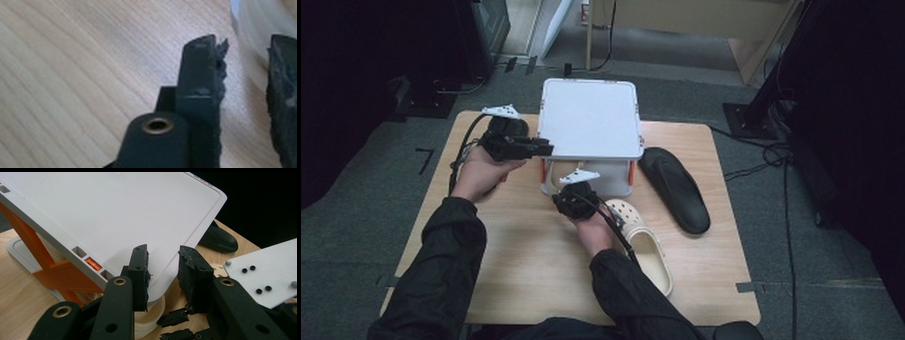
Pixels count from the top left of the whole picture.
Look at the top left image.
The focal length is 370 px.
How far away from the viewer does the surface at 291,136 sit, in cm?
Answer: approx. 7.4 cm
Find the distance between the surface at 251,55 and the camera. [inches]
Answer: approx. 4.0 in
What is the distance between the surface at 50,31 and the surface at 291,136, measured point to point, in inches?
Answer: approx. 6.0 in
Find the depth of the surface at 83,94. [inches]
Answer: approx. 7.0 in
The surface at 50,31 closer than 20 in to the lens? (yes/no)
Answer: yes
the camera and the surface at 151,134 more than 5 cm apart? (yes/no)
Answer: yes
